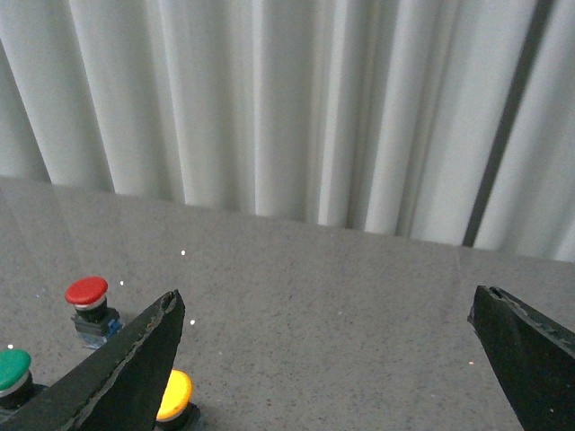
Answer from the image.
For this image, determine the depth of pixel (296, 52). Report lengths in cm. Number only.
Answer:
54.1
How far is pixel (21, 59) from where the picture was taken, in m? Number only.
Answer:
0.605
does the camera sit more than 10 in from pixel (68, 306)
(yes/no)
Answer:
yes
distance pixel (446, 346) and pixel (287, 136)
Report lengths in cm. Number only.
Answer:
39.3
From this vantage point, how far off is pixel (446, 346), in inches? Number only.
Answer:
16.2
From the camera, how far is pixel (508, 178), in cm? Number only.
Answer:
52.9
